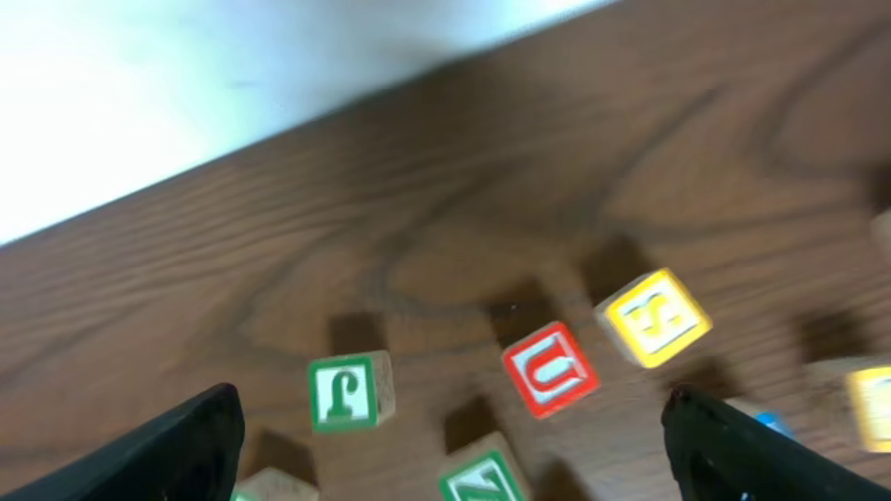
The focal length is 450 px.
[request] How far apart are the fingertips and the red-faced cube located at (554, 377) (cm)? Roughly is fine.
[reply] About 10 cm from the red-faced cube located at (554, 377).
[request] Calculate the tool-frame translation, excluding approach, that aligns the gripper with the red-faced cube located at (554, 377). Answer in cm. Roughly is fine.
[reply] The alignment correction needed for the red-faced cube located at (554, 377) in the gripper frame is 4 cm right and 6 cm down.
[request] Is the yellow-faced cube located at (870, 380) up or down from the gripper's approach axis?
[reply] In gripper coordinates, the vertical direction toward the yellow-faced cube located at (870, 380) is down.
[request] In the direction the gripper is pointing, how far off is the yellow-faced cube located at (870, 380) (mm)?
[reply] Roughly 60 mm ahead of the tips.
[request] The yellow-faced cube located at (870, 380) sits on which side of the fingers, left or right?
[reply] Right, as far as I can tell.
